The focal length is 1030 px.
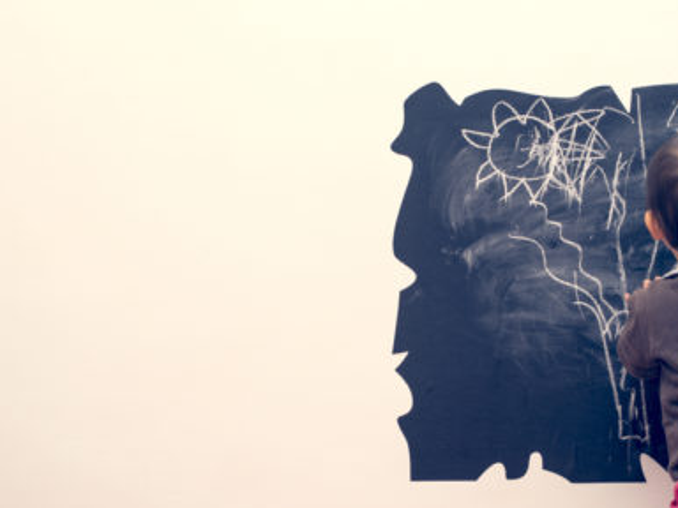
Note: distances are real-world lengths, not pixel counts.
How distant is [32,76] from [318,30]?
0.50m

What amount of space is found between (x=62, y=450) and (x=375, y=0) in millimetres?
958

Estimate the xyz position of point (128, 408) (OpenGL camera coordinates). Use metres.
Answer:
(-0.37, -0.27, -1.87)

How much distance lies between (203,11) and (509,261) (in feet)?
2.18

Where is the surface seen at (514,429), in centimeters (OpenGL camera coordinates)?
(30, -30, -175)

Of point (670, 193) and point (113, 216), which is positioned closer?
point (670, 193)

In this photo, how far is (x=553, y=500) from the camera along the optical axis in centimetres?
174

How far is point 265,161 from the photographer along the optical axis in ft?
5.90

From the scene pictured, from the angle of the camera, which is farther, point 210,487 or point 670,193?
point 210,487

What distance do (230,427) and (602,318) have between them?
2.22ft

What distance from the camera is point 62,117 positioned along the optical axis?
186 centimetres

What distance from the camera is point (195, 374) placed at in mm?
1847

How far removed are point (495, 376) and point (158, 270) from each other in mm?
611

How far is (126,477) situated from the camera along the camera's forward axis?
1.88 meters

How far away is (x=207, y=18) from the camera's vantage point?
180 cm

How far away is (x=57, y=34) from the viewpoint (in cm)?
185

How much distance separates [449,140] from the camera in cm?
174

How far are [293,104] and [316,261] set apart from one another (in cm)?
27

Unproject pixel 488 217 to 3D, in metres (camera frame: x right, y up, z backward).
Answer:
(0.25, 0.06, -1.74)

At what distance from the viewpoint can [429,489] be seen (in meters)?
1.78
